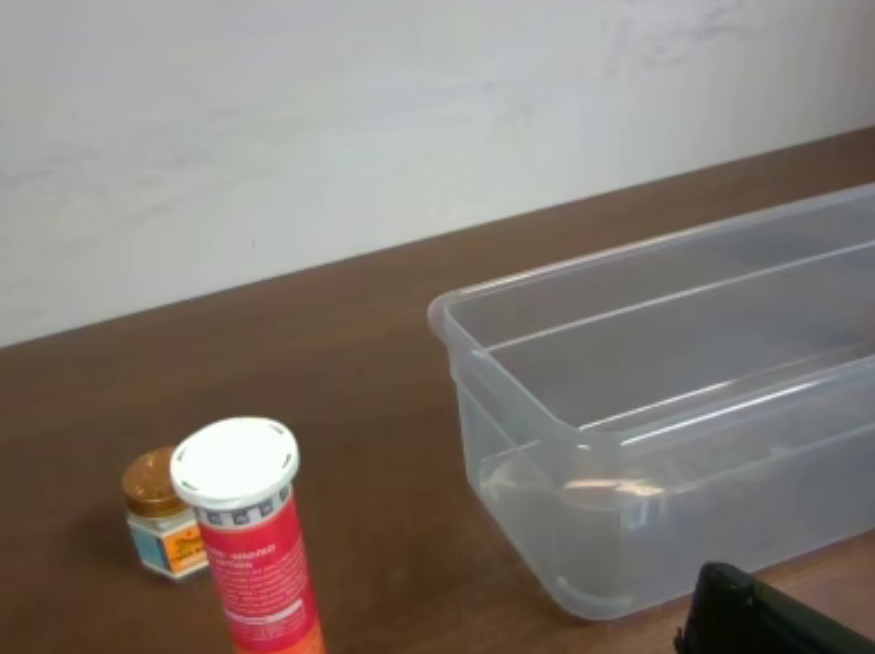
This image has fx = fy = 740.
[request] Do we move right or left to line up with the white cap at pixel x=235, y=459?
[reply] left
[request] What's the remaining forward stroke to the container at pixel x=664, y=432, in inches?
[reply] 5.1 inches
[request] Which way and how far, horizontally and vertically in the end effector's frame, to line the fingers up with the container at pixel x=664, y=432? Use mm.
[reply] right: 106 millimeters, down: 56 millimeters
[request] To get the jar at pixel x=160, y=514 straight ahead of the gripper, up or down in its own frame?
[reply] down
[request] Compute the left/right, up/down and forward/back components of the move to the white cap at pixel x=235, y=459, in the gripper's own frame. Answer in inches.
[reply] left: 1.0 inches, down: 1.4 inches, forward: 3.3 inches
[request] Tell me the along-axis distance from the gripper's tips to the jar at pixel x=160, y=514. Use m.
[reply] 0.193 meters
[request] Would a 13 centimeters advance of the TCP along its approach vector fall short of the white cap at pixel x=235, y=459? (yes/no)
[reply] no
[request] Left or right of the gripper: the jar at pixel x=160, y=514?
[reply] left
